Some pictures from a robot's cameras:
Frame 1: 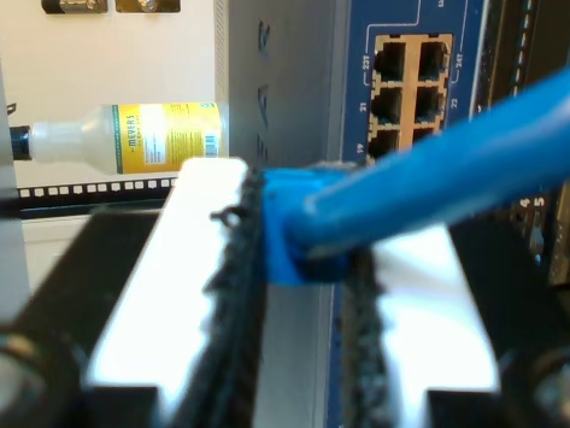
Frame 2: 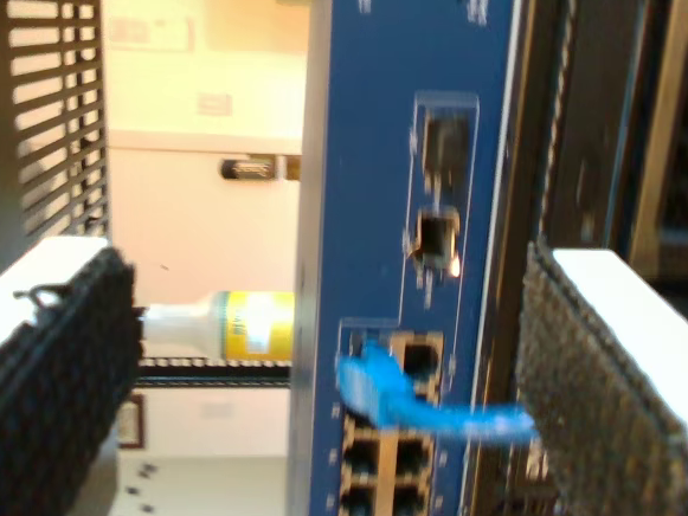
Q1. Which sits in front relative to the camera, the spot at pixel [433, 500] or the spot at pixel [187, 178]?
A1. The spot at pixel [433, 500].

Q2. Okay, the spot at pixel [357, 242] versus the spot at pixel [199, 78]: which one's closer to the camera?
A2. The spot at pixel [357, 242].

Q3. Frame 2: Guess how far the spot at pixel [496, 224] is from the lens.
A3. 17.7 cm.

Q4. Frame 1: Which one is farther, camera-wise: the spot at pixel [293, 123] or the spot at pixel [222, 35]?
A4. The spot at pixel [222, 35].

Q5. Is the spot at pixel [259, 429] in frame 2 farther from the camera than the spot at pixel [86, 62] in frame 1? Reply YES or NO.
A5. YES.

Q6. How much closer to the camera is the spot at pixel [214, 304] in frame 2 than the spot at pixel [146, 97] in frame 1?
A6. 186.4 cm.

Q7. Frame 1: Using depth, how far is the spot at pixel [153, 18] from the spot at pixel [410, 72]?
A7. 239.6 cm.

